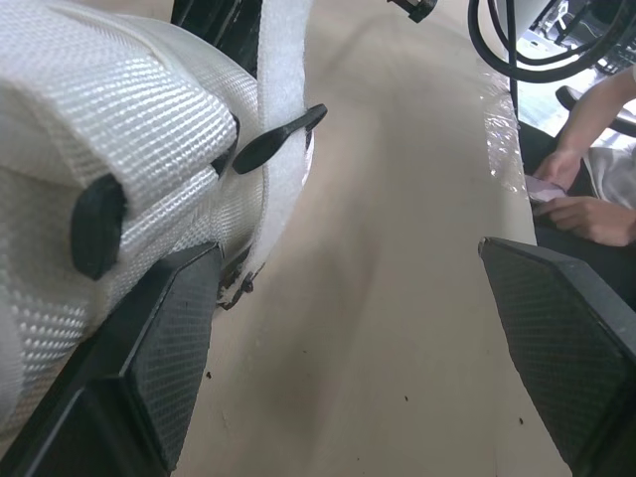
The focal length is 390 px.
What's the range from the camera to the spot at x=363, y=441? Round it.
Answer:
4 in
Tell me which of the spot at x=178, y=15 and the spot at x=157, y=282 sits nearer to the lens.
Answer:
the spot at x=157, y=282
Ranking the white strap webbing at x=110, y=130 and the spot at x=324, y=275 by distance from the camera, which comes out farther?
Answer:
the spot at x=324, y=275
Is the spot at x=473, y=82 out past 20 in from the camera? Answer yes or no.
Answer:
no
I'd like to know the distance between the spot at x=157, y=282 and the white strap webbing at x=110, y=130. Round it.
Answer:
1 in
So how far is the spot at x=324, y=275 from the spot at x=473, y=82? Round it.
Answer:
9 in
